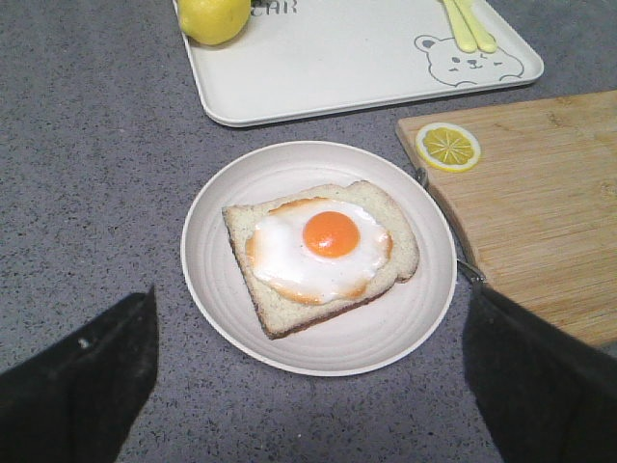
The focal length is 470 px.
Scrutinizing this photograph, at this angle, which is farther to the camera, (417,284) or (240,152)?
(240,152)

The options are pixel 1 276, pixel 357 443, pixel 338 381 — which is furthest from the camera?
pixel 1 276

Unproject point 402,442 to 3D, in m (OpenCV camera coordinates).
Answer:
(0.057, 0.141, 0.290)

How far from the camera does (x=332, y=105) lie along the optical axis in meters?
0.456

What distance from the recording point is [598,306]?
345mm

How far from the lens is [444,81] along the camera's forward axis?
1.662ft

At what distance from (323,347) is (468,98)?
0.317m

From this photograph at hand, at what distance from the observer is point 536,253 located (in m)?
0.370

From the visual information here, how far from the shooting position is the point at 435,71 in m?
0.515

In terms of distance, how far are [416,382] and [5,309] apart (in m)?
0.277

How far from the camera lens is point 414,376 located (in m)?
0.315

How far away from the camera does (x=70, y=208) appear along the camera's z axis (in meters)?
0.369

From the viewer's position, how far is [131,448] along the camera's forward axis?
0.898 feet

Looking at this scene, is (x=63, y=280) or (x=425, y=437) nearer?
(x=425, y=437)

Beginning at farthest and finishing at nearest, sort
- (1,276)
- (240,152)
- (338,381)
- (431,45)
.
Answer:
1. (431,45)
2. (240,152)
3. (1,276)
4. (338,381)

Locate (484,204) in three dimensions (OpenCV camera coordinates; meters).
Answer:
(0.146, -0.004, 0.395)

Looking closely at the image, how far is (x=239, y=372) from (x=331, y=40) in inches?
14.95

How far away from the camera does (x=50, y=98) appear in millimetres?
439

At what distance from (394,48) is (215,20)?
0.655 feet

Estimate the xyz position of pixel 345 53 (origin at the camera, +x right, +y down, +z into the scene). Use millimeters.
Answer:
(40, -172, 522)

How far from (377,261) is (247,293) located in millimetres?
96

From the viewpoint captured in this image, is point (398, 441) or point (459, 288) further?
point (459, 288)

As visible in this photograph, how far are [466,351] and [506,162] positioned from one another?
14.25 inches
